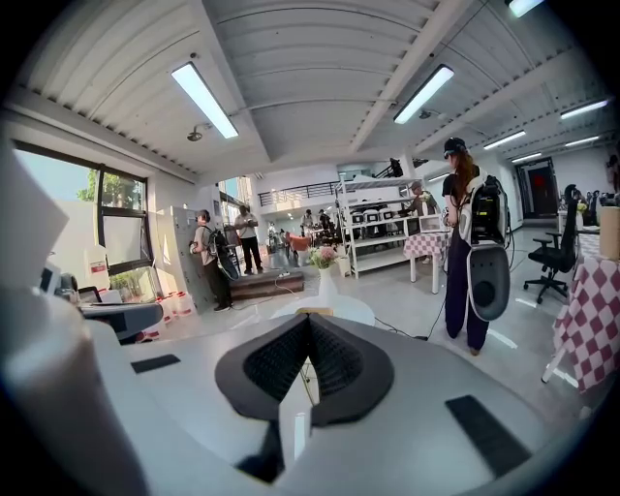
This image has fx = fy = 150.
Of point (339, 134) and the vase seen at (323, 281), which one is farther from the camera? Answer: point (339, 134)
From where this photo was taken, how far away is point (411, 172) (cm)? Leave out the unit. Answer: 302.5
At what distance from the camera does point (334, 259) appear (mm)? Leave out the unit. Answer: 688
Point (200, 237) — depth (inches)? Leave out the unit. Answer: 77.4
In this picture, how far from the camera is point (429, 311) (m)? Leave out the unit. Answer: 1.252
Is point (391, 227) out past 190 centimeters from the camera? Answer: yes
